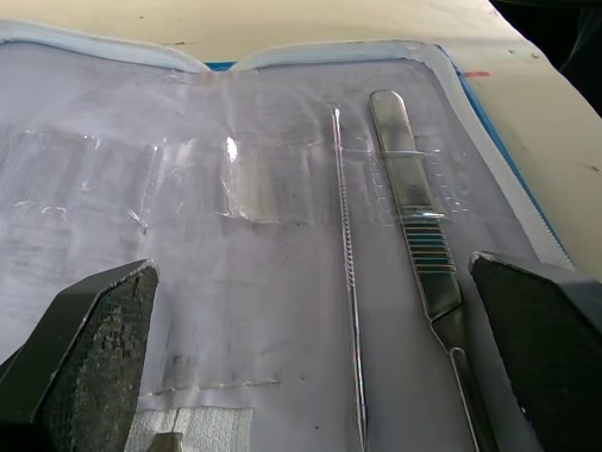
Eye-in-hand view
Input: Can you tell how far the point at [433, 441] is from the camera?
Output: 3.1 inches
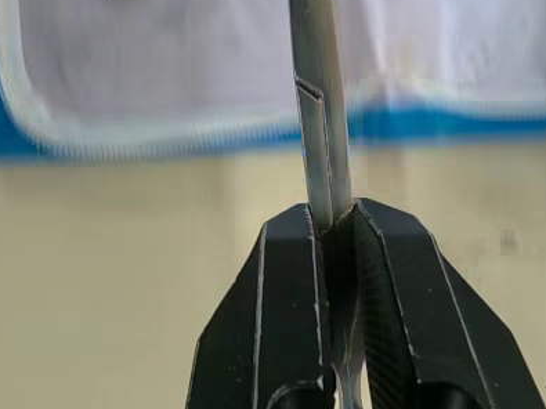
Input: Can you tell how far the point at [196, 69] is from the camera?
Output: 4.6 inches
